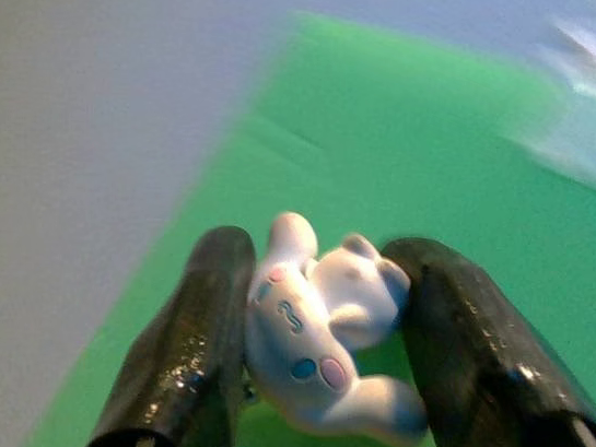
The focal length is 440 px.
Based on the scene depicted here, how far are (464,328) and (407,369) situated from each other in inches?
1.32

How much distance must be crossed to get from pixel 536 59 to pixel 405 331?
98mm

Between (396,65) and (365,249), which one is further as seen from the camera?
(396,65)

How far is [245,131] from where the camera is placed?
0.573 feet

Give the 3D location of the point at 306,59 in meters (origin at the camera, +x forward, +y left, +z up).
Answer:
(0.172, -0.003, 0.065)

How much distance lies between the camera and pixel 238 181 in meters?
0.17

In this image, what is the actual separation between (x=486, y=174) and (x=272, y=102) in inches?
3.45

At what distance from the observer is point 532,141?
0.12 meters

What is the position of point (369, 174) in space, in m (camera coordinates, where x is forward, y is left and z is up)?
(0.140, -0.022, 0.016)

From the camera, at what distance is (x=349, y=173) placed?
14.4 cm

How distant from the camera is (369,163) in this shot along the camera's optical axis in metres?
0.14

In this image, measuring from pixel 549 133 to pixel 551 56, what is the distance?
28 mm

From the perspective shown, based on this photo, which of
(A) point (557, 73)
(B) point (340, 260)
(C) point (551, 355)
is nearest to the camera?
(C) point (551, 355)

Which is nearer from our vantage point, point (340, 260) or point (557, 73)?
point (340, 260)

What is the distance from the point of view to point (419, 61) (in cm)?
14.7

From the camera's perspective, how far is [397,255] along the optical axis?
0.308 feet

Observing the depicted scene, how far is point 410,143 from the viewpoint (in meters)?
0.14

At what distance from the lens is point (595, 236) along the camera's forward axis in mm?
106

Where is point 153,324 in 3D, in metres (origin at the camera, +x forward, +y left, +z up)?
(0.067, 0.023, -0.016)

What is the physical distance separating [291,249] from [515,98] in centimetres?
8.5

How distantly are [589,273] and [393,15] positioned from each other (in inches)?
4.44

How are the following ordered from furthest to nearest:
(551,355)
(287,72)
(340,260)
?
(287,72) > (340,260) > (551,355)
